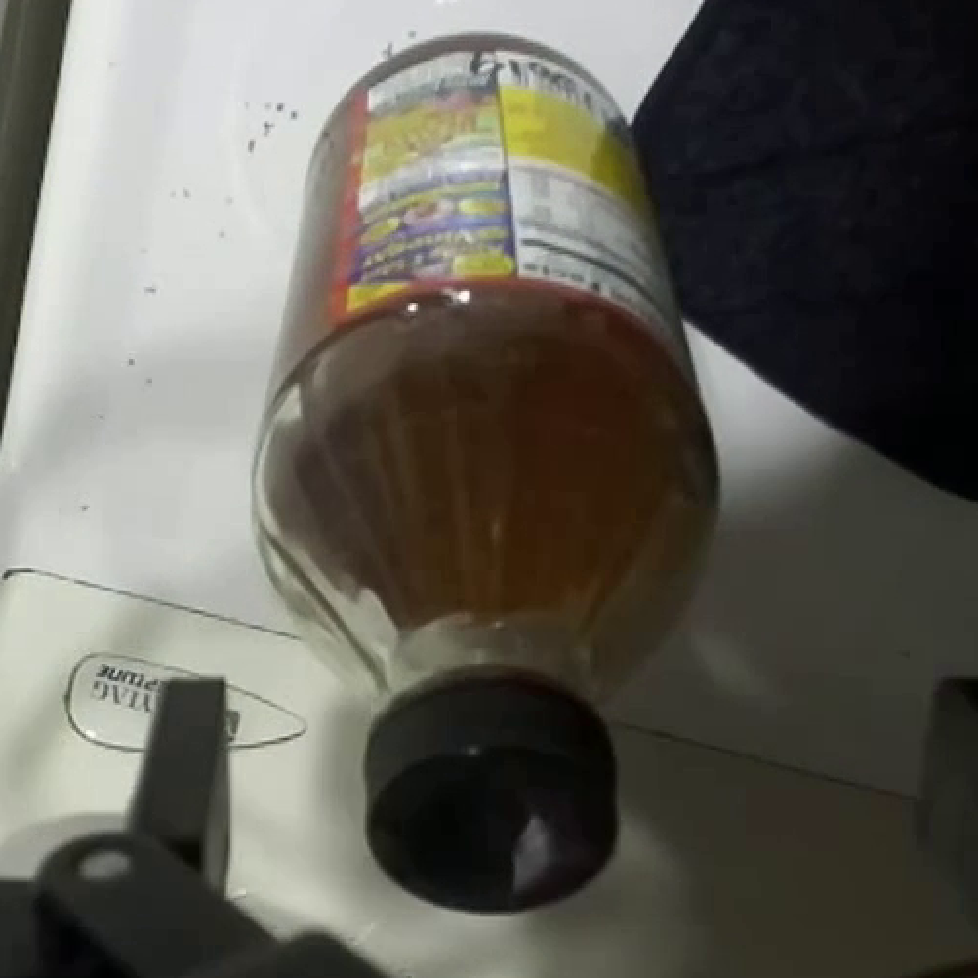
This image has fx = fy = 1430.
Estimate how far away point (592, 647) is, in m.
0.200
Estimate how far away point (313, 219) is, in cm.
27.6
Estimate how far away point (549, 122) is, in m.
0.259
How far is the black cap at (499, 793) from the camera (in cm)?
17.3
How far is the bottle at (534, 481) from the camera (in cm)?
22.1
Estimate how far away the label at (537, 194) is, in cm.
25.2
